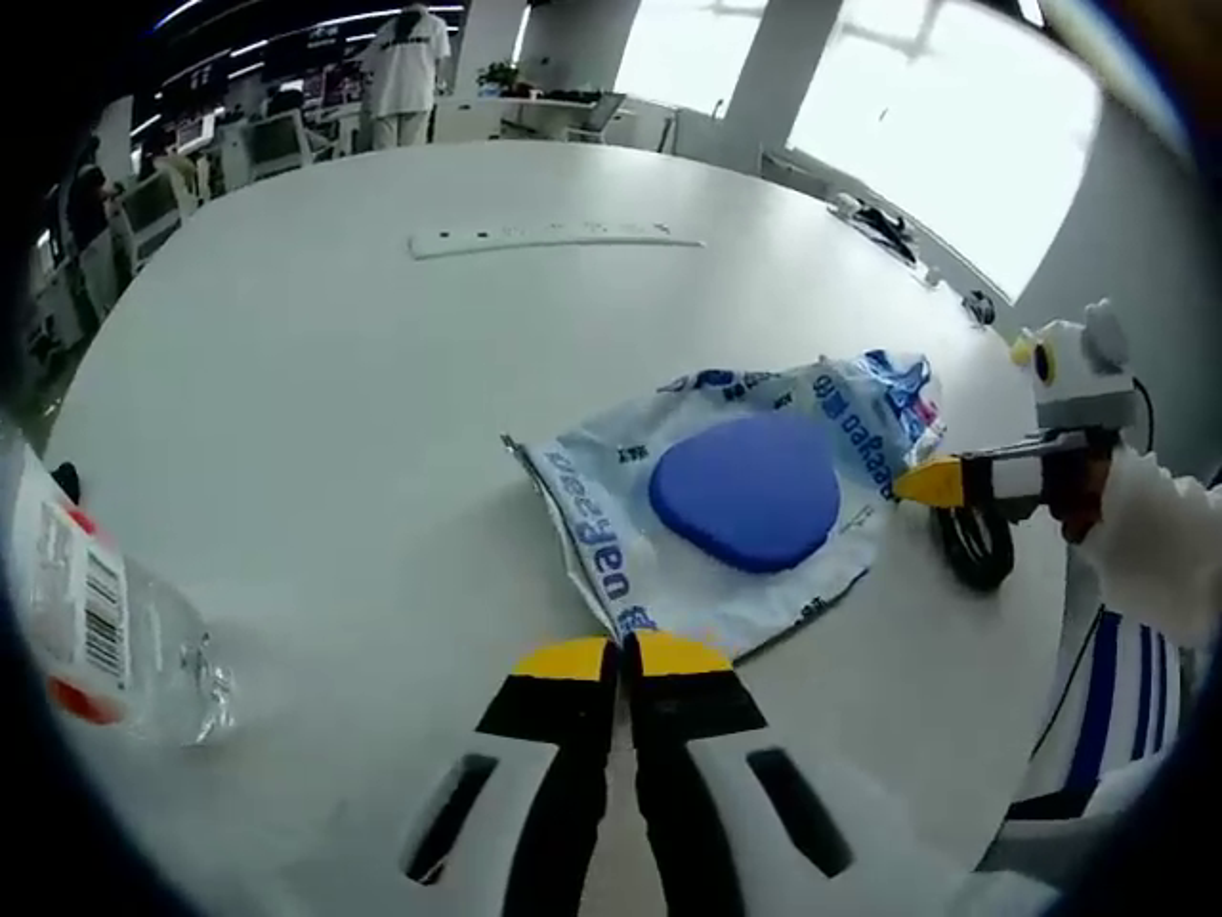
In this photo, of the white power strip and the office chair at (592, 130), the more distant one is the office chair.
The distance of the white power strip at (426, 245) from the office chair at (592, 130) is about 2902 millimetres.
